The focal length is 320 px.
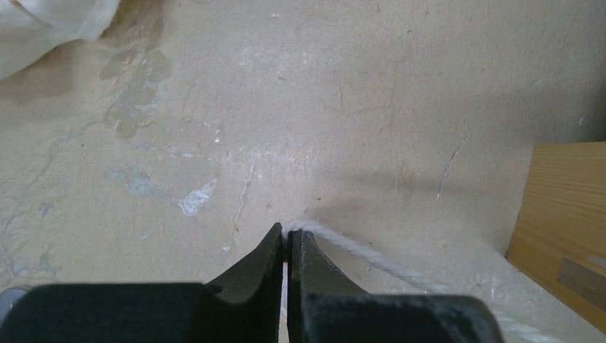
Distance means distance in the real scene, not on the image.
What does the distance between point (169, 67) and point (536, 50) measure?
198 millimetres

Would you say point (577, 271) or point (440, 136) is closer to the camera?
point (577, 271)

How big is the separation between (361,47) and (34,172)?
0.223 metres

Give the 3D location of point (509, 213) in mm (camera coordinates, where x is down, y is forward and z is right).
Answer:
(22, 158, 107)

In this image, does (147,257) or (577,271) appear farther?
(147,257)

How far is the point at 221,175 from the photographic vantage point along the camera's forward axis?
186 millimetres

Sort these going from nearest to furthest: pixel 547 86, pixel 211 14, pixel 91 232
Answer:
1. pixel 547 86
2. pixel 211 14
3. pixel 91 232

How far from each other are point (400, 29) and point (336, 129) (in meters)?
0.062

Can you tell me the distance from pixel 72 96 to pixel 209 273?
14.2 centimetres

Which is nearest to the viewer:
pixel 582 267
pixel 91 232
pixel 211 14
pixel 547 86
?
pixel 582 267

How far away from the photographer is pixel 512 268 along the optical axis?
0.160m

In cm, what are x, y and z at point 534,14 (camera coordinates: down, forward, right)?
(-7.7, 15.2, 11.4)

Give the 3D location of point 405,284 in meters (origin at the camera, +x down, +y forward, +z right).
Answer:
(0.062, 0.170, 0.056)

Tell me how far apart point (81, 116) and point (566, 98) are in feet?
0.902

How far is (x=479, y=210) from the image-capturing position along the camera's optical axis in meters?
0.161

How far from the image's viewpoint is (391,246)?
6.70 inches

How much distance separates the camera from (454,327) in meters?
0.031

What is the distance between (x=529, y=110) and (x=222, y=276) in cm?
16.4

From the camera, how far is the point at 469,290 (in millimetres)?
164

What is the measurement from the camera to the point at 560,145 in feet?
0.449

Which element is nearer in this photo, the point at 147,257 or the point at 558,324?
the point at 558,324

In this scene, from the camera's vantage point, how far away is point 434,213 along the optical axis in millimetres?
165

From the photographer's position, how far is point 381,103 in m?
0.167
